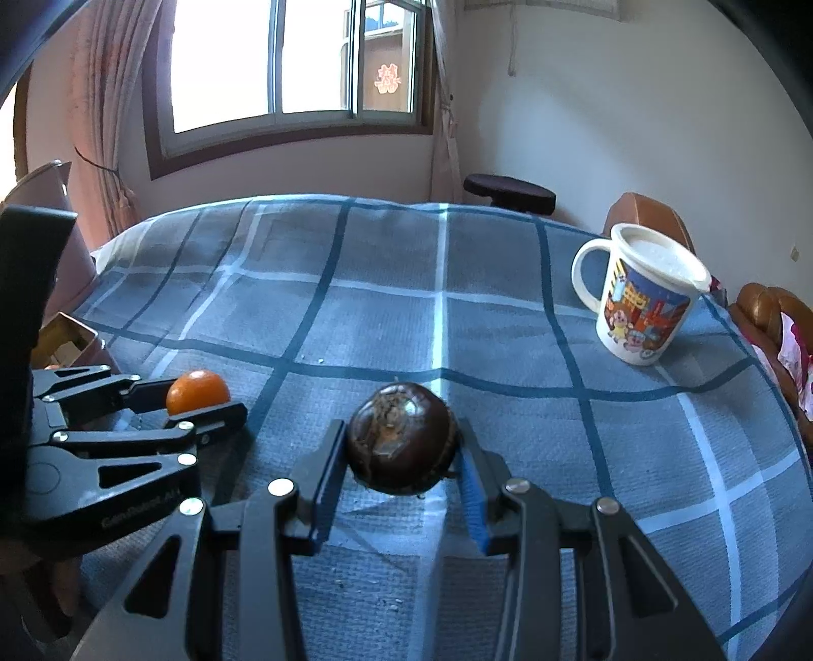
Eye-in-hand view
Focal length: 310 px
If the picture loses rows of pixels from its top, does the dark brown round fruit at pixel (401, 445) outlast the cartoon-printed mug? yes
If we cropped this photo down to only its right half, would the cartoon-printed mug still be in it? yes
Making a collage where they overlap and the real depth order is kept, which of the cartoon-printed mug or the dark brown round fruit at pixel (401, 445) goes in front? the dark brown round fruit
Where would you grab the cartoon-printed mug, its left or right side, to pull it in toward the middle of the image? left
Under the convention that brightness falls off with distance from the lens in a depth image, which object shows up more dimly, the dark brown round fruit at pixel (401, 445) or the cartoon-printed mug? the cartoon-printed mug
